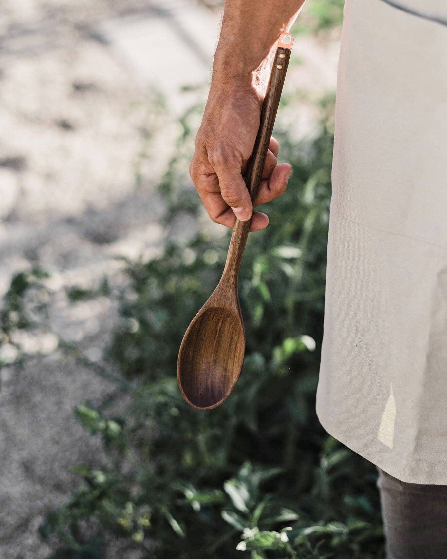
the wooden spoon located at 222,307 tip-to-tip length:
34.0 cm
the wooden spoon located at 222,307 depth value:
84.0 cm
